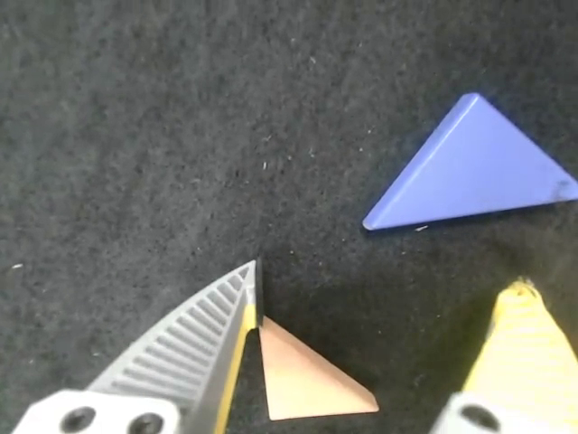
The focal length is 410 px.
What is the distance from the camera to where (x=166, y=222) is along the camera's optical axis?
0.12m

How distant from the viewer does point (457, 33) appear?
111mm

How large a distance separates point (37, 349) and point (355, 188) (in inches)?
4.22

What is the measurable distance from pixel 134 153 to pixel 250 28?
4.6 cm

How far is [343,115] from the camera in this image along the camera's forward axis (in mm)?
113

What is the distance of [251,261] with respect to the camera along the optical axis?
0.12 metres

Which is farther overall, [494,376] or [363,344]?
[363,344]

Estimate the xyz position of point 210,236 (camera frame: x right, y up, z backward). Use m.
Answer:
(-0.020, -0.007, -0.120)

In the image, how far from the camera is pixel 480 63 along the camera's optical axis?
0.11 meters

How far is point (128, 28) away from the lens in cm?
10.9

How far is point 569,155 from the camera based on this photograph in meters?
0.12

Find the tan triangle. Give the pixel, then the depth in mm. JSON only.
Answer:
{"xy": [307, 384], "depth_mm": 122}

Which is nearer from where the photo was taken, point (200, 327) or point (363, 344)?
point (200, 327)

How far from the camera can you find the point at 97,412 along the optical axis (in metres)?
0.07

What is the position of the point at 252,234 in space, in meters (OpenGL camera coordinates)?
(-0.008, -0.007, -0.120)

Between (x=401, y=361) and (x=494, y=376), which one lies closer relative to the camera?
(x=494, y=376)

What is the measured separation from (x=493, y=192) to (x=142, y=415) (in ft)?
0.32

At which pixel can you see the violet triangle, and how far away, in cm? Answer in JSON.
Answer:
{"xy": [474, 173], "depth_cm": 10.9}

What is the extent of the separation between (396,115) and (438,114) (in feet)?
0.04
